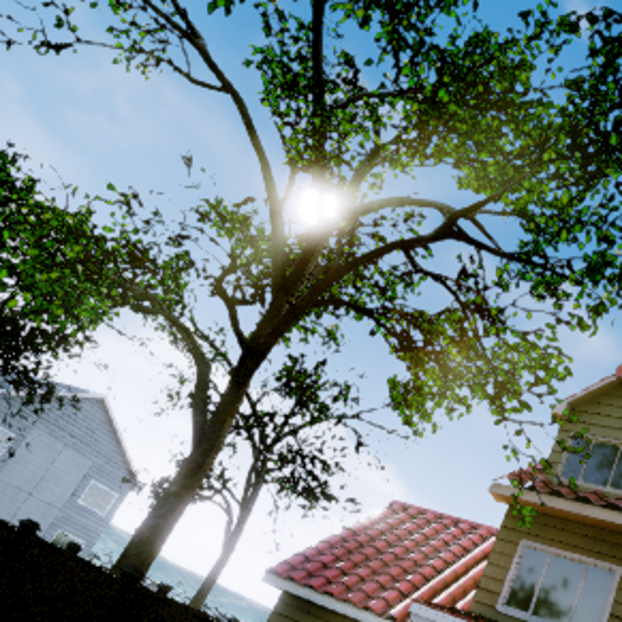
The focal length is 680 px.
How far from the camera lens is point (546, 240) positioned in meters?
23.1

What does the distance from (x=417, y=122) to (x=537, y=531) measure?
11.3m

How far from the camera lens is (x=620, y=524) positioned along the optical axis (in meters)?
10.9

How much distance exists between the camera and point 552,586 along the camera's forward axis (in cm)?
1139

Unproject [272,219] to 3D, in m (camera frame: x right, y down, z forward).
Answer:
(-0.74, -2.29, 18.14)

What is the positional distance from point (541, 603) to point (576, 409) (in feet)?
13.2

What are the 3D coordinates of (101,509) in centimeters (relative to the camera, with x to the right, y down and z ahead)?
(-1131, 1141, 4163)

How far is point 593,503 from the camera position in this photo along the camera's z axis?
38.9 feet

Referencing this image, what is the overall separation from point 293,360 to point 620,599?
23.0 m

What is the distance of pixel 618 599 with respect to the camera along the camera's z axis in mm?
10540

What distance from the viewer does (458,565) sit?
1489 centimetres

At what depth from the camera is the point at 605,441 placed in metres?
12.5

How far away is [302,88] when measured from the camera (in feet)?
48.4

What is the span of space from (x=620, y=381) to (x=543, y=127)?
578 centimetres

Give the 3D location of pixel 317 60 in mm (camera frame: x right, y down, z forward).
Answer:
(358, -5650, 16353)

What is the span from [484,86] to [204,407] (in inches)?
381

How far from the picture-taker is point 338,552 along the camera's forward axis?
632 inches
